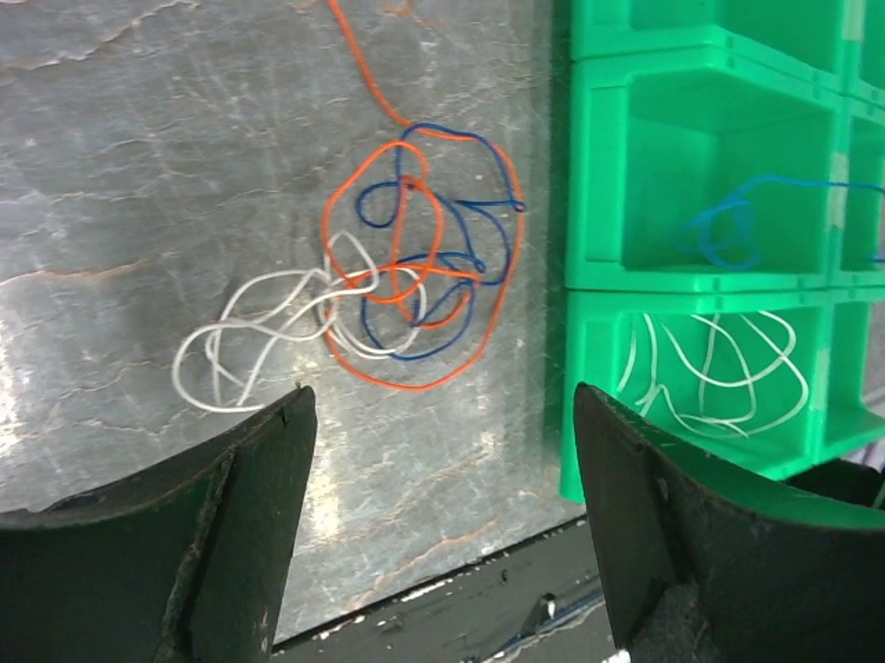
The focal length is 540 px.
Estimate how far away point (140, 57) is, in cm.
20.4
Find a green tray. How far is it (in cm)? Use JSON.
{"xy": [674, 127], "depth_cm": 36.6}
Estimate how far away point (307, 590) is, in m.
0.262
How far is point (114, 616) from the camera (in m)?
0.062
